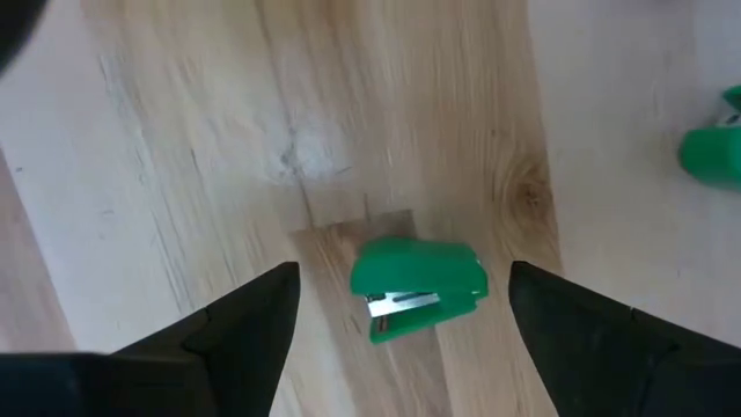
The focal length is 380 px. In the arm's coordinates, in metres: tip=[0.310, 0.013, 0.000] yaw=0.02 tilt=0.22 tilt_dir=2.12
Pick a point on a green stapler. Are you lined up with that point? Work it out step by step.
Green stapler: at (418, 278)
Going straight down, the gripper lands at: (407, 277)
Error right in the image ~ 0.003 m
Error up in the image ~ 0.001 m
Image right, in the arm's axes = (cos(yaw), sin(yaw)) = (cos(0.02), sin(0.02)) = (1.000, 0.020)
Image up, in the arm's axes = (-sin(yaw), cos(yaw)) = (-0.020, 1.000)
Move = error right * image right + error up * image up = 0.003 * (1.000, 0.020) + 0.001 * (-0.020, 1.000) = (0.003, 0.001) m
New position = tip + move = (0.310, 0.013) + (0.003, 0.001) = (0.313, 0.014) m
Length of the move = sqrt(0.003**2 + 0.001**2) = 0.003 m
Lined up (within 0.02 m)? 0.003 < 0.02, so yes
